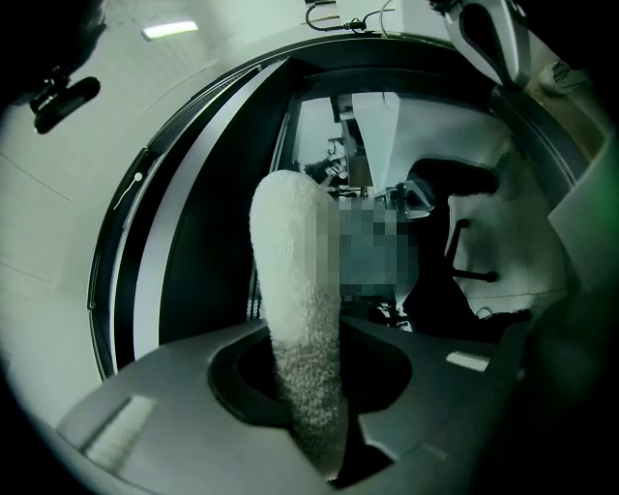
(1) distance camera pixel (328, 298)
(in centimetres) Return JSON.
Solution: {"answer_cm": 7.0}
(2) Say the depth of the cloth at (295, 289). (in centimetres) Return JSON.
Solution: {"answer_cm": 6.8}
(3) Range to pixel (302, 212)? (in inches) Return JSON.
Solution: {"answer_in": 2.9}
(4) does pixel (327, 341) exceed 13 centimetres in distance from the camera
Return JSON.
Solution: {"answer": false}
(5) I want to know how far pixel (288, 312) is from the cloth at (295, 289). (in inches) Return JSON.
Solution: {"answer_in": 0.5}
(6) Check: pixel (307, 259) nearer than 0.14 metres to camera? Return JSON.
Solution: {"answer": true}
